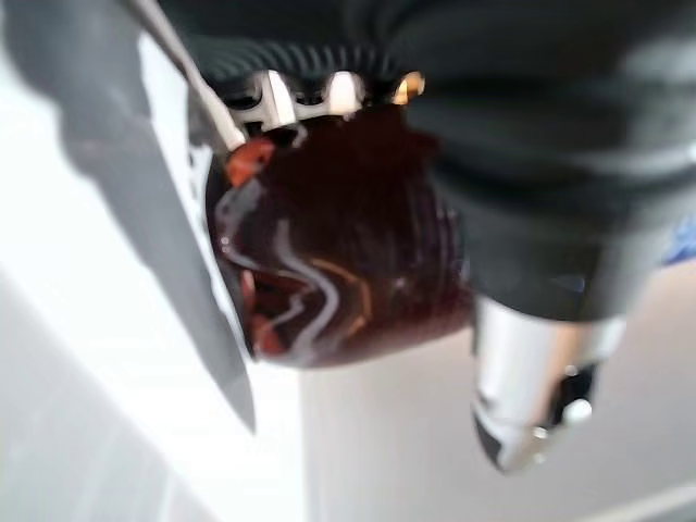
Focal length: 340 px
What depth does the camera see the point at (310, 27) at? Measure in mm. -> Approx. 63 mm.
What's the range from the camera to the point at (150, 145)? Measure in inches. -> Approx. 3.0 in.
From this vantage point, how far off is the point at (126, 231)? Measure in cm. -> Approx. 6.4 cm.
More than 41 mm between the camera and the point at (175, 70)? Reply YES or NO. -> YES.
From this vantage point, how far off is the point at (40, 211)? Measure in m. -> Approx. 0.045 m.
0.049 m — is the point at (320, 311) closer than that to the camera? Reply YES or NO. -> NO.
